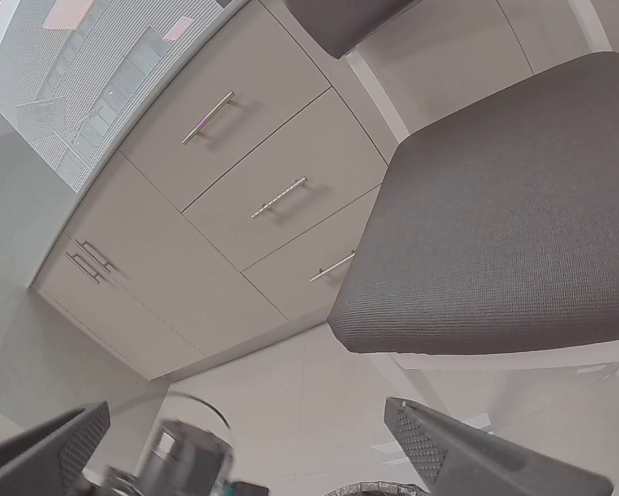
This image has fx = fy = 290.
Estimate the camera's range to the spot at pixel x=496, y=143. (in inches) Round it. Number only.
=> 11
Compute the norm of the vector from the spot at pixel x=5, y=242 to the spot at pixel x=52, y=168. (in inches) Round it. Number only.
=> 20
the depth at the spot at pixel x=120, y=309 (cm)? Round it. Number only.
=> 86
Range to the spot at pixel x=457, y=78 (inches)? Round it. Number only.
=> 20
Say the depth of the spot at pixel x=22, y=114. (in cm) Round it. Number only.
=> 91
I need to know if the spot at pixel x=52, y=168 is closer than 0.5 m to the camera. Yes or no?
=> no
